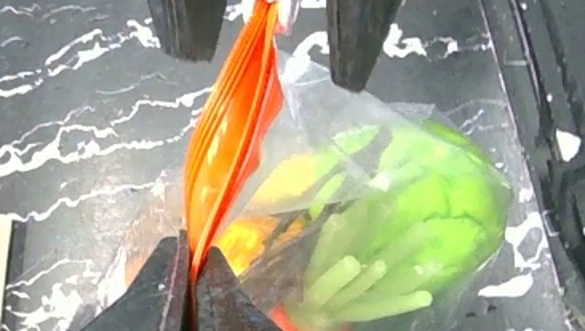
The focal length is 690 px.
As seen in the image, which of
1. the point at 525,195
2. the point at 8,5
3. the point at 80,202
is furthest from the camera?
the point at 8,5

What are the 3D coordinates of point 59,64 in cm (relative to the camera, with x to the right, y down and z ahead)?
(-15.4, -6.7, 44.3)

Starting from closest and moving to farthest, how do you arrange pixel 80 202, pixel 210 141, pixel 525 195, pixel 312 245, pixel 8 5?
1. pixel 210 141
2. pixel 312 245
3. pixel 525 195
4. pixel 80 202
5. pixel 8 5

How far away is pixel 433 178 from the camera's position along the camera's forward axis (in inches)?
9.29

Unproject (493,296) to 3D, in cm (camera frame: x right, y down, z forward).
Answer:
(9.8, 6.5, 35.9)

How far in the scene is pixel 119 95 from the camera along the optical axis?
16.90 inches

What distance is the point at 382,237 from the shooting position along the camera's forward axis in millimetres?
223

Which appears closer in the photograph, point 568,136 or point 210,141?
point 210,141

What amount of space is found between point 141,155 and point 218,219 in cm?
30.1

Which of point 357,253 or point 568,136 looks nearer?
point 357,253

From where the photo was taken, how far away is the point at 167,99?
0.421 meters

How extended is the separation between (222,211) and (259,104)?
2.1 centimetres

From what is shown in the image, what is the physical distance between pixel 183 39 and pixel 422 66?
260 millimetres

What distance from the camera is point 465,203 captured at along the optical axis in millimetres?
240

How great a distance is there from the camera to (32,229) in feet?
1.374

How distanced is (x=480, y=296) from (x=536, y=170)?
71 millimetres

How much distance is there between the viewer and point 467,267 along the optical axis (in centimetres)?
24.1

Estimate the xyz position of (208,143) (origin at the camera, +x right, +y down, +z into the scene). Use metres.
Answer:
(-0.016, -0.004, 0.129)

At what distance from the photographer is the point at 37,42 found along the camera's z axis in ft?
1.480

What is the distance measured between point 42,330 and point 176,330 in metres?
0.336

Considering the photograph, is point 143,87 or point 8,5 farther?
point 8,5

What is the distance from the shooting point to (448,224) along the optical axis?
236 mm

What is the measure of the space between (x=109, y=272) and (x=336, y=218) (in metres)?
0.225
